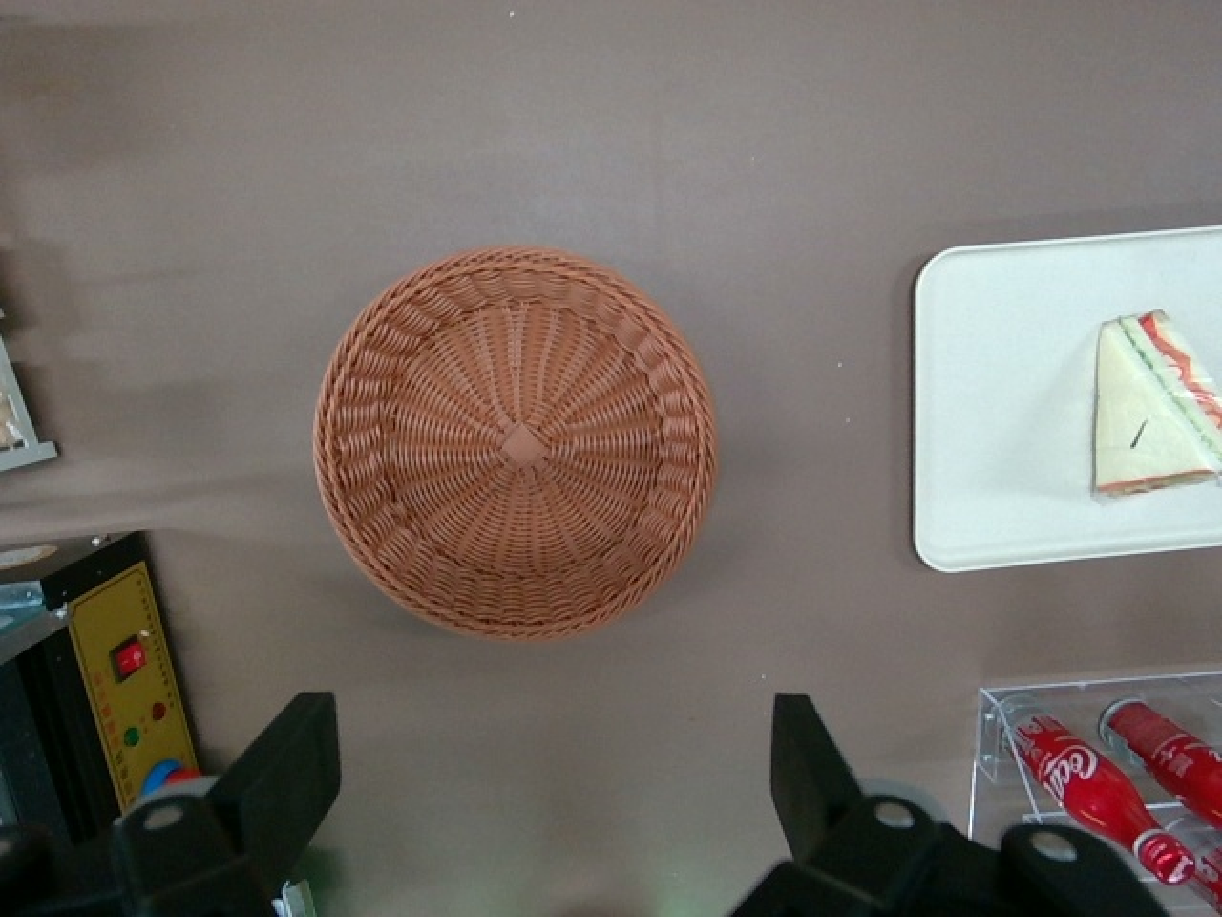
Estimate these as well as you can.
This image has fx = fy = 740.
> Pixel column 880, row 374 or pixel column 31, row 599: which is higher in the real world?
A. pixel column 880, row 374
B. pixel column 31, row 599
B
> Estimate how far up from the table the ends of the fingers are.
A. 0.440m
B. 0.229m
A
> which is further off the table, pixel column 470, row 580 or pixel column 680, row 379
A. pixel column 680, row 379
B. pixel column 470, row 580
A
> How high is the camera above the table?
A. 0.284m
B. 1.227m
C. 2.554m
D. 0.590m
D
